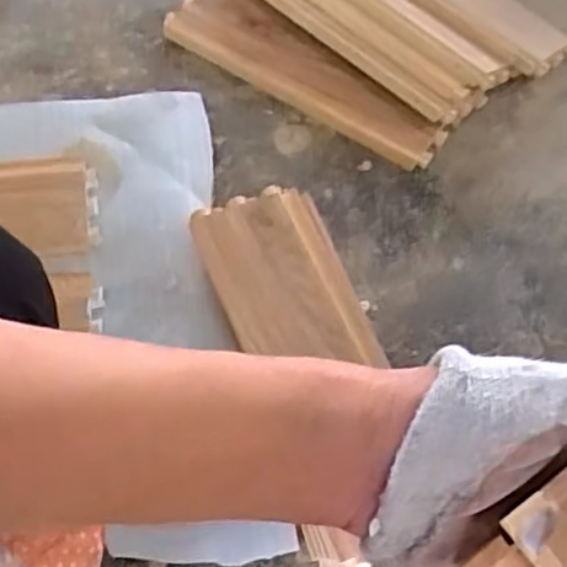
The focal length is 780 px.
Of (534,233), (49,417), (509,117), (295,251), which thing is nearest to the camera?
(49,417)

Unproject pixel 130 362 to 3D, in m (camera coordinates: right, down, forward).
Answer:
(-0.049, 0.026, 0.249)

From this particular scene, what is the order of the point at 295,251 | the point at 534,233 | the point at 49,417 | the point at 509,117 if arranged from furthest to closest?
1. the point at 509,117
2. the point at 534,233
3. the point at 295,251
4. the point at 49,417

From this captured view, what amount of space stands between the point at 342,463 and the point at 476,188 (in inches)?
29.56

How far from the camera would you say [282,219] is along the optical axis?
80.4cm

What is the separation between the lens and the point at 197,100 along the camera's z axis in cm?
94.6

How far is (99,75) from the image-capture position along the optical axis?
98.5 cm

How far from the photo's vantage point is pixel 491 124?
1.01 meters

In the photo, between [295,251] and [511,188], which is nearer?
[295,251]

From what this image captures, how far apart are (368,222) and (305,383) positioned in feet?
2.17

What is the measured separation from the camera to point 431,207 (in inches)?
36.27

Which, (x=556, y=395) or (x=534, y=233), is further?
(x=534, y=233)

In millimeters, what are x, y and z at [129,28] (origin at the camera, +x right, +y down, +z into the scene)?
(-199, -328, 1020)

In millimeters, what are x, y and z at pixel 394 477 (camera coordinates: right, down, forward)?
(35, 61, 243)

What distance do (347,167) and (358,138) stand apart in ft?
0.16

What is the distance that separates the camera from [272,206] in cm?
81.2

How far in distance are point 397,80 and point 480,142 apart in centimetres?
13.0

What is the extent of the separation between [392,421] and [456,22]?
87.4 cm

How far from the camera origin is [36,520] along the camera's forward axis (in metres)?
0.24

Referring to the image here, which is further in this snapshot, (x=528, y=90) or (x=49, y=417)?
(x=528, y=90)

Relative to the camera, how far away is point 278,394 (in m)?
0.25

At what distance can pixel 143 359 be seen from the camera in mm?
252

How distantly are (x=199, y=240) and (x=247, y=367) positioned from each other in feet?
1.86
